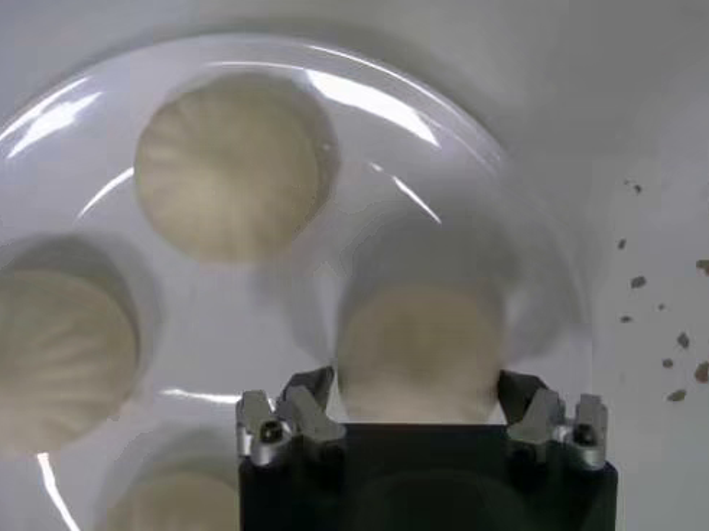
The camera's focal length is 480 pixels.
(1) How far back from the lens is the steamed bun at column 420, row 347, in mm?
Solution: about 225 millimeters
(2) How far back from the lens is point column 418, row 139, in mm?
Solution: about 226 millimeters
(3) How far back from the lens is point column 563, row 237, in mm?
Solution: about 243 millimeters
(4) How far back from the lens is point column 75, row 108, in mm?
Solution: about 223 millimeters
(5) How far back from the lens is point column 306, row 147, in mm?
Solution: about 217 millimeters
